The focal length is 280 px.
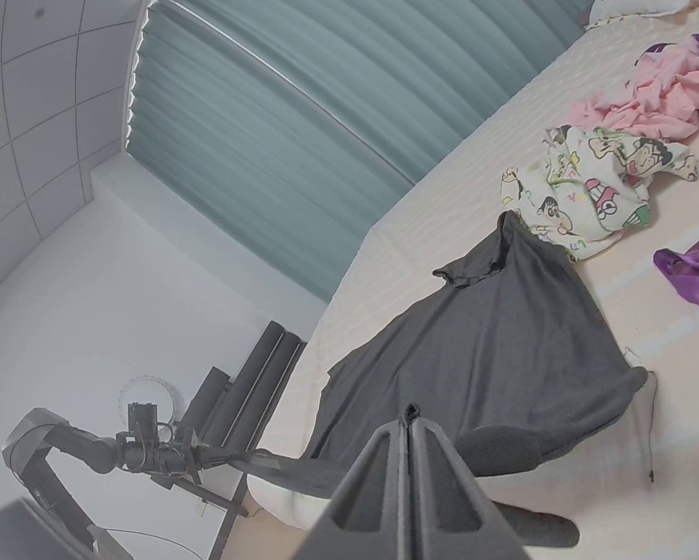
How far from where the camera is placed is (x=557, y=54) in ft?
3.03

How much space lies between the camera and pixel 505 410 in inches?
8.67

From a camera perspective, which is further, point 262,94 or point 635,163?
point 262,94

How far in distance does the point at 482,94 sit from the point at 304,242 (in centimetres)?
184.3

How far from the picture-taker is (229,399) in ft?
6.81

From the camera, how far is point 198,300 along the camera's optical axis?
7.997ft

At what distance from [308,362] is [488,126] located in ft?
3.80

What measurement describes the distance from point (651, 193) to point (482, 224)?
12.69 inches

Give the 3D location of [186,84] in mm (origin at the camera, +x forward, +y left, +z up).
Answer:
(1761, 1318, 1474)

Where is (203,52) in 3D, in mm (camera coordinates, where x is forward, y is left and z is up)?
(1558, 1106, 1576)

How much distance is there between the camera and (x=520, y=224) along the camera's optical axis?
1.072ft

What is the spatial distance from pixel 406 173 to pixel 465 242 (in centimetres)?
136.8

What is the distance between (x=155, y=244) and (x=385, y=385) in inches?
108.18

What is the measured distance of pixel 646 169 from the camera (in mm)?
166

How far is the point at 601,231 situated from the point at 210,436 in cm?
244.2

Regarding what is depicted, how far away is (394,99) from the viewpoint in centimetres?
143.2

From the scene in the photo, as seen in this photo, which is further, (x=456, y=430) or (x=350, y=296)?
(x=350, y=296)

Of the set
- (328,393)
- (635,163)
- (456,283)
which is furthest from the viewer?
(328,393)

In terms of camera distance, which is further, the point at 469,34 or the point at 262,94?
the point at 262,94

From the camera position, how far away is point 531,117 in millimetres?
611

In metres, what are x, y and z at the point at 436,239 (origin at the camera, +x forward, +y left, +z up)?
(0.673, -0.217, 0.104)

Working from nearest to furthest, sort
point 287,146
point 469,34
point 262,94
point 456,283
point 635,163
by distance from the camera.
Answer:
point 635,163, point 456,283, point 469,34, point 262,94, point 287,146

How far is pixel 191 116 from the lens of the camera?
1.95 metres
